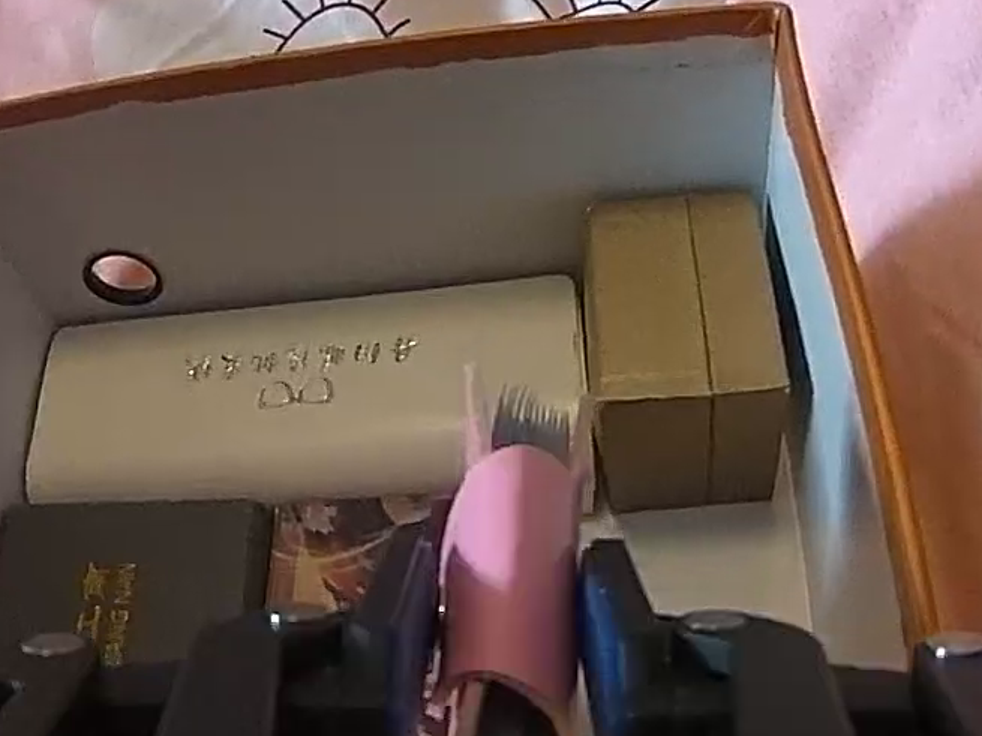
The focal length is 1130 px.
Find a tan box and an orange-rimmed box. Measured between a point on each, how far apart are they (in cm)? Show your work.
Tan box: pixel (681, 309), depth ≈ 26.2 cm
Orange-rimmed box: pixel (440, 161), depth ≈ 27.2 cm
Gap across the image ≈ 6.7 cm
Depth gap = 27.2 − 26.2 = 1.0 cm
Total distance = √(gap across the image² + depth gap²) = √(6.7² + 1.0²) = 6.8 cm
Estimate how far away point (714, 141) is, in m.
0.267
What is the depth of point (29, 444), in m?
0.300
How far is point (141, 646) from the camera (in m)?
0.253
